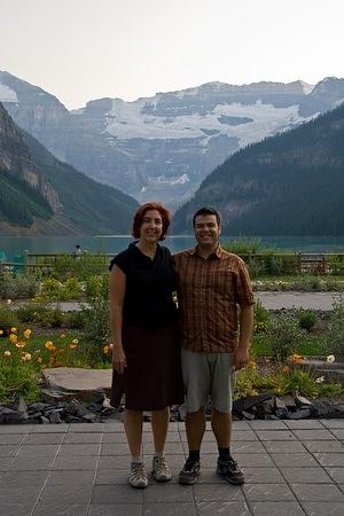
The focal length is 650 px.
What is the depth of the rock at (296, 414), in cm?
553.5
